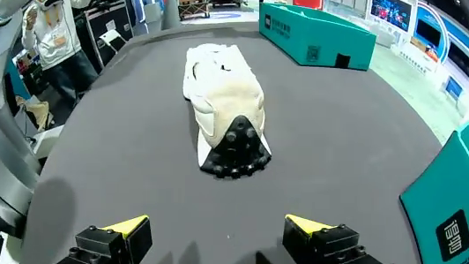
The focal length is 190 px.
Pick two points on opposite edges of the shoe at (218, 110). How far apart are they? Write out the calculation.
Real size ≈ 7.6 cm
Endpoints: (194, 116), (264, 100)
Apparent size = sqrt((264 - 194)^2 + (116 - 100)^2) = 72 px
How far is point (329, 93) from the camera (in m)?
0.344
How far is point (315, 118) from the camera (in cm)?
29.1
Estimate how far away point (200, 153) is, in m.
0.243
